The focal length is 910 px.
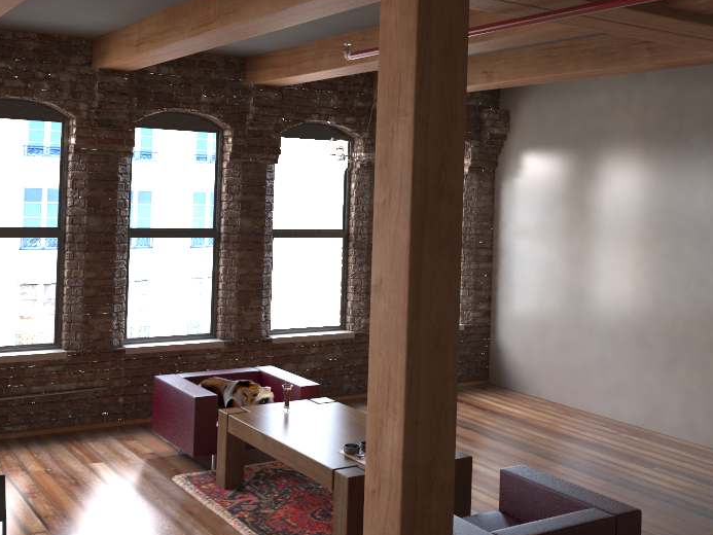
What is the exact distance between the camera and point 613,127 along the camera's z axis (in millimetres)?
8923

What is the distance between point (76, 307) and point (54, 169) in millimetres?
1217

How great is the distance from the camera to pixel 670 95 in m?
8.34

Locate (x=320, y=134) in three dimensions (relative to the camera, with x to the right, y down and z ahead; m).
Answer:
(-0.37, -1.37, 9.31)

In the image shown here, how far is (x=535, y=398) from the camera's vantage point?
9878 mm

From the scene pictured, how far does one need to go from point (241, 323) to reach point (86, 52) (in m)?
2.89

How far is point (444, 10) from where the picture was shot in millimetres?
3913

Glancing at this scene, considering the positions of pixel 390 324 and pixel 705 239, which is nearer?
pixel 390 324

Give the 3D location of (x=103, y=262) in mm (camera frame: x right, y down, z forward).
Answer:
(-2223, -45, 8058)

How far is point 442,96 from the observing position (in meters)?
3.95

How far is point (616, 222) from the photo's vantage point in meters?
8.94

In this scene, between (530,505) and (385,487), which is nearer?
(385,487)

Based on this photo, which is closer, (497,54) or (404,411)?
(404,411)

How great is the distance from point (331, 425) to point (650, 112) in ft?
14.7

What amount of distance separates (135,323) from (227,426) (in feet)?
7.48

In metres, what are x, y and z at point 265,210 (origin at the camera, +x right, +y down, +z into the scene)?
(-0.88, -0.56, 8.88)

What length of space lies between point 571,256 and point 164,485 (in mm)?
4826

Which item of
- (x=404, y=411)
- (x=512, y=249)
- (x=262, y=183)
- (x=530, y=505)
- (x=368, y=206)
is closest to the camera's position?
(x=404, y=411)

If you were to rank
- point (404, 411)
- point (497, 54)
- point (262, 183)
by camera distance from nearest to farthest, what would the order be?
1. point (404, 411)
2. point (497, 54)
3. point (262, 183)

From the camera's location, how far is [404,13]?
12.8 feet

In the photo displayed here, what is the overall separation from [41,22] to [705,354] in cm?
627

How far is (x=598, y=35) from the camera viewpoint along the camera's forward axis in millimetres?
6776

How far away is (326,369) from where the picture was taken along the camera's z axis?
30.9 ft
